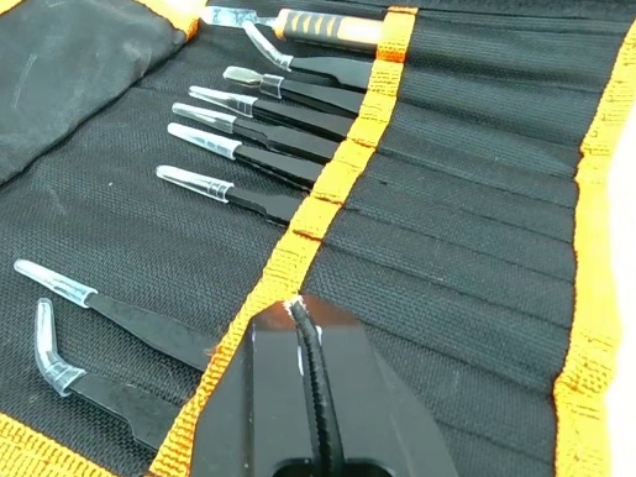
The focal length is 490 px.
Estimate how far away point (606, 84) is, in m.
0.15
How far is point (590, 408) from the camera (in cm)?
9.4
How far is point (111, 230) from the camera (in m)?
0.13
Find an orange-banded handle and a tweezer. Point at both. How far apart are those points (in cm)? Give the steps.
Orange-banded handle: at (325, 29), depth ≈ 17.4 cm
Tweezer: at (163, 334), depth ≈ 10.7 cm
Difference in the image plane ≈ 11.1 cm
Depth difference = 17.4 - 10.7 = 6.7 cm
Distance = sqrt(difference in the image plane^2 + depth difference^2) = sqrt(11.1^2 + 6.7^2) = 13.0 cm
